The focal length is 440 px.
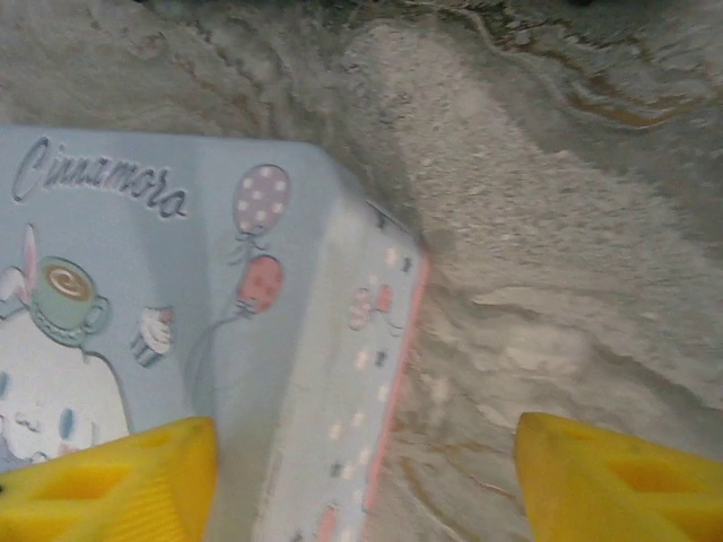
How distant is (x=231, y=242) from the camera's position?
102mm

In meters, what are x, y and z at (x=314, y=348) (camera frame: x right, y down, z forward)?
(-0.011, 0.017, 0.099)

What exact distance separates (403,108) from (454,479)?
0.138 meters

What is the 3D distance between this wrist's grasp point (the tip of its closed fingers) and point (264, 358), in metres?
0.028

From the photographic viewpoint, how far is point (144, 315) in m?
0.111

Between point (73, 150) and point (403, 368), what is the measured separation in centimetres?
12.9

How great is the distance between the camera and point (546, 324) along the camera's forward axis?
0.141m

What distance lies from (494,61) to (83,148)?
143 millimetres

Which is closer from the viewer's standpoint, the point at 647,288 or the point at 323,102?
the point at 647,288

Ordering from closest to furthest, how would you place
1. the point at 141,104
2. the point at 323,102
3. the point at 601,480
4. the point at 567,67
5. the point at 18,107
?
the point at 601,480 → the point at 567,67 → the point at 323,102 → the point at 141,104 → the point at 18,107

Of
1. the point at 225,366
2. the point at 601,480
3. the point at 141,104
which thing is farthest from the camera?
the point at 141,104

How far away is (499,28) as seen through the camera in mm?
164

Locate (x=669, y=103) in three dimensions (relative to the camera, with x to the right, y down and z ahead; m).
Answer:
(0.096, -0.053, 0.136)

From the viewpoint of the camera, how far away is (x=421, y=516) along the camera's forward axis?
0.482 ft

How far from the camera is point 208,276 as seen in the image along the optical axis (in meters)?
0.104

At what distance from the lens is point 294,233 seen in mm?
96

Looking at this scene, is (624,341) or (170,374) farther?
(624,341)

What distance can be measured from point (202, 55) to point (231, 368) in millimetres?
200

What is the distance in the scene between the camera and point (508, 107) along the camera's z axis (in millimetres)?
157

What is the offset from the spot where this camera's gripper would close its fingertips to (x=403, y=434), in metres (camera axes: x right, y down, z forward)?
(0.013, 0.022, 0.061)

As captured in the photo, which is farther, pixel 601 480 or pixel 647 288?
pixel 647 288

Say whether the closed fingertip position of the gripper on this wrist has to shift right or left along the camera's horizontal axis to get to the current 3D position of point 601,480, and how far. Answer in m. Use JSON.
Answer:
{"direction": "right", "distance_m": 0.034}

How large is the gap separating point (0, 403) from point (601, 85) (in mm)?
215

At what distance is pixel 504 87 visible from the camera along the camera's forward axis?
0.159 meters

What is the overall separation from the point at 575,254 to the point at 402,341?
6.3 centimetres

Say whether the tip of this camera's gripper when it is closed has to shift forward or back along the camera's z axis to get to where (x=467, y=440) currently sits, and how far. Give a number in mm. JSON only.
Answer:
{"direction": "forward", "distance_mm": 52}

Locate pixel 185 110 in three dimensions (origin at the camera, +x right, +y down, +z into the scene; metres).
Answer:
(-0.093, -0.085, 0.231)
